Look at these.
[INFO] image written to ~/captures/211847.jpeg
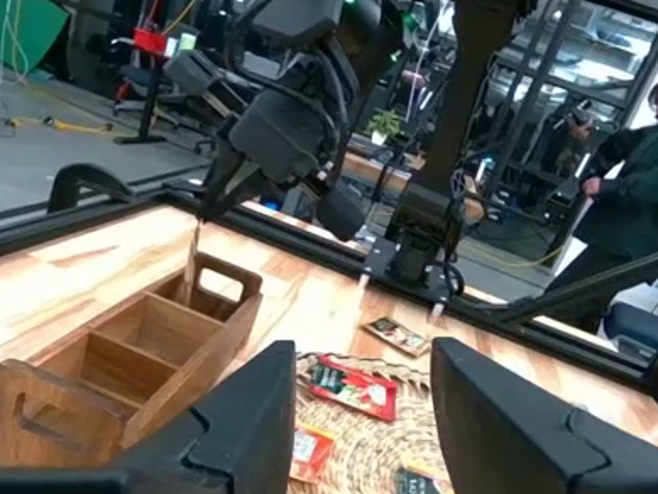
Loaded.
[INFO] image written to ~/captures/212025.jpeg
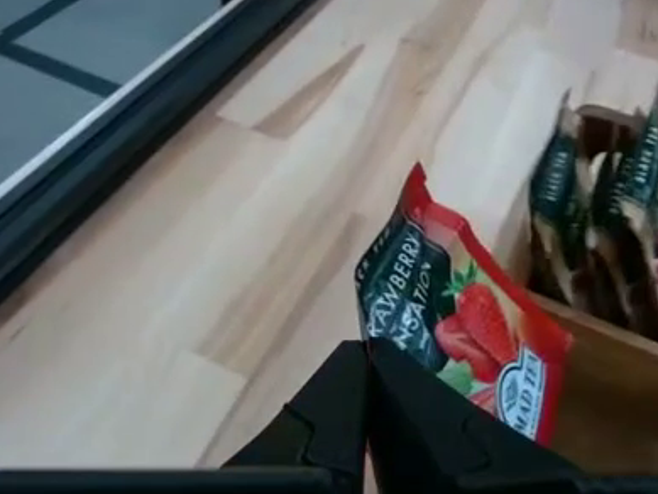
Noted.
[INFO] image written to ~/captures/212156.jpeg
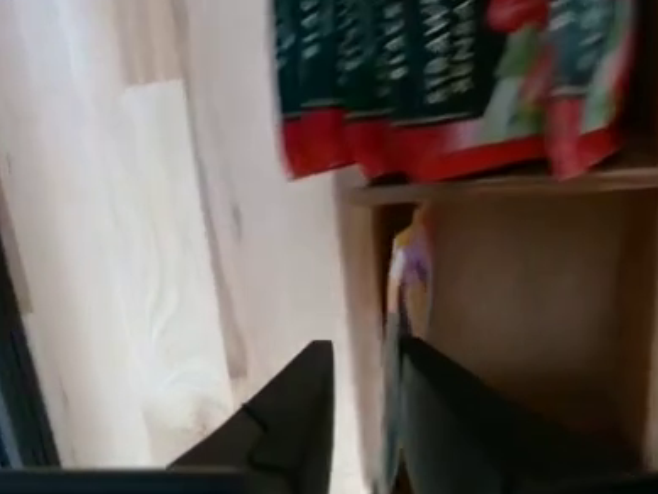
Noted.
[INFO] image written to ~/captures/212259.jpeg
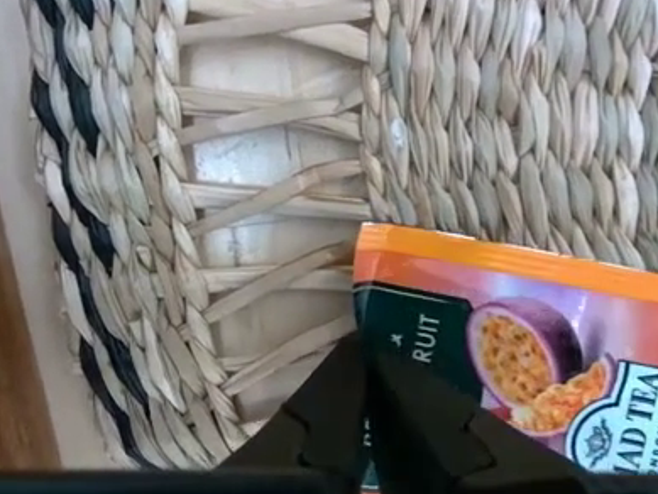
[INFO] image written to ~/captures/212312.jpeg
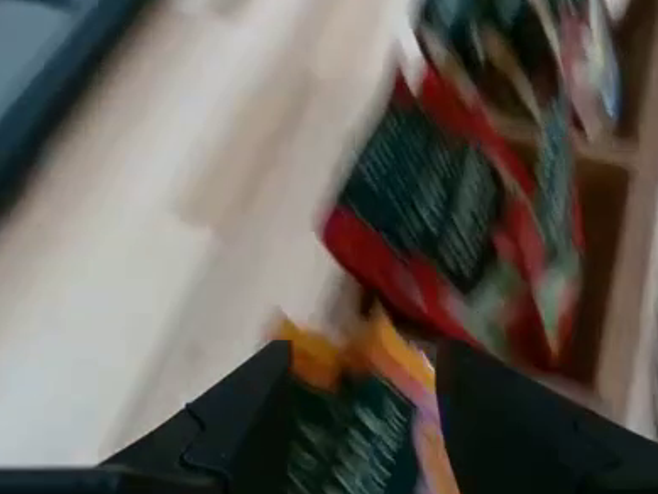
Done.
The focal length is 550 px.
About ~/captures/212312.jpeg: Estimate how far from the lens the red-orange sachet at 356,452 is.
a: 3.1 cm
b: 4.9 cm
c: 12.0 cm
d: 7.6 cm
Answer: c
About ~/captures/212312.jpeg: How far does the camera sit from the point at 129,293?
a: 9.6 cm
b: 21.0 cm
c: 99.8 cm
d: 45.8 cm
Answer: b
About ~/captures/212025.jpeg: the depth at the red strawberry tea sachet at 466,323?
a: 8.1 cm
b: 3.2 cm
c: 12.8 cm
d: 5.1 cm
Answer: c
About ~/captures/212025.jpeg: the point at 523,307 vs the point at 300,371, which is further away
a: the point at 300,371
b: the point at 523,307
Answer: a
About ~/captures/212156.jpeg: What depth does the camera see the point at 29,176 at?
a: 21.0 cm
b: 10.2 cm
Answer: a
